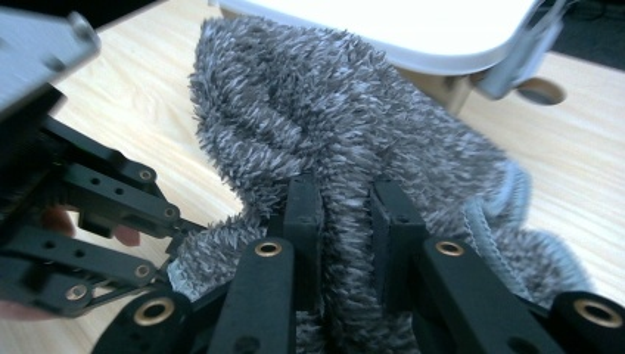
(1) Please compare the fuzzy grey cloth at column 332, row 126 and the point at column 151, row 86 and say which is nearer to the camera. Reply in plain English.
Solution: Looking at the fuzzy grey cloth at column 332, row 126 and the point at column 151, row 86, the camera sits closer to the fuzzy grey cloth at column 332, row 126.
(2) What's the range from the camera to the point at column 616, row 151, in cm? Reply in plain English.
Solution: The z-distance from the camera to the point at column 616, row 151 is 29.1 cm.
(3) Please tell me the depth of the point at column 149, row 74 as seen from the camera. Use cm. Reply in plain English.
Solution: In this image, the depth of the point at column 149, row 74 is roughly 39.6 cm.
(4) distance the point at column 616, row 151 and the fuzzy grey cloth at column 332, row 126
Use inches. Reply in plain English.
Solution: The fuzzy grey cloth at column 332, row 126 lies at a distance from the point at column 616, row 151 of about 13.2 in.
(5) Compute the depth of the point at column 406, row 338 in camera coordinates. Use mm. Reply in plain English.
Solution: In this image, the depth of the point at column 406, row 338 is roughly 80 mm.
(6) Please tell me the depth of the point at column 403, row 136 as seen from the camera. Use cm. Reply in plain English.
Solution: The range from the camera to the point at column 403, row 136 is 10.0 cm.
